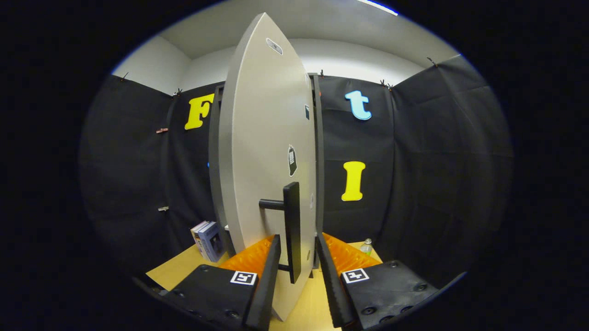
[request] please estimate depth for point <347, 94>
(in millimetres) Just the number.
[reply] 886
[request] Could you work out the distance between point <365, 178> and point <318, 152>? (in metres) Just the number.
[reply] 0.679
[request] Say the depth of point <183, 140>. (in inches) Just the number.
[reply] 34.2
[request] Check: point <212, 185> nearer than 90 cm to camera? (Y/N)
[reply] Y
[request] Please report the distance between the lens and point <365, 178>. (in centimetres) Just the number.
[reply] 94.6
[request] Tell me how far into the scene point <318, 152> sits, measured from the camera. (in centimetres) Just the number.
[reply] 40.7
